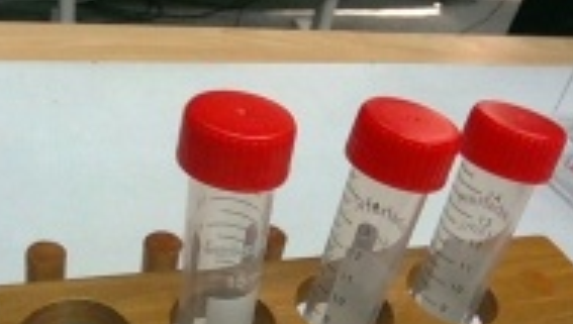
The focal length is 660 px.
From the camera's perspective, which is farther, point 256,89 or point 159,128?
point 256,89

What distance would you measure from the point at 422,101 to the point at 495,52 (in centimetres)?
20.0

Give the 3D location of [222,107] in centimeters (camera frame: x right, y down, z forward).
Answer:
(-1.2, -1.0, 12.0)

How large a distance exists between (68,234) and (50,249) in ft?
0.380

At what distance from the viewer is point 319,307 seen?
14.7cm

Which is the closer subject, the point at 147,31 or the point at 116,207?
the point at 116,207

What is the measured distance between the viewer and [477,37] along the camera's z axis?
0.636m

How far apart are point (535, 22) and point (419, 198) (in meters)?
1.590

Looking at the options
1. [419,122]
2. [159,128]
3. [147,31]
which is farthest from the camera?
[147,31]

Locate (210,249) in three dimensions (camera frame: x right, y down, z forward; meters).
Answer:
(-0.015, 0.017, 0.124)

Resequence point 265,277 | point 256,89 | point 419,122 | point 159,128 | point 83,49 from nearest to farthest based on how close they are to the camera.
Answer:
point 419,122, point 265,277, point 159,128, point 256,89, point 83,49

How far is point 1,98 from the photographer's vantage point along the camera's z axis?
0.342 metres

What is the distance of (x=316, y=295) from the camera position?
5.84 inches

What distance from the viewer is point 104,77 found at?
0.384m

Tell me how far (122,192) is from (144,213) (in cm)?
1.7

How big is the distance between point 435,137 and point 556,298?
0.072m

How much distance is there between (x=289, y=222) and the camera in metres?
0.311

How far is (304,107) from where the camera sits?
16.07 inches

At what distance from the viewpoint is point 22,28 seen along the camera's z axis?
0.456 m

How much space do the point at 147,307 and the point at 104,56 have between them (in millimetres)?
339

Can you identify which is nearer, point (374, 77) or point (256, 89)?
point (256, 89)

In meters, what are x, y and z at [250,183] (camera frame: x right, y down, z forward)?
(-0.007, 0.004, 0.115)

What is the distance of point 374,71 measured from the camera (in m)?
0.476
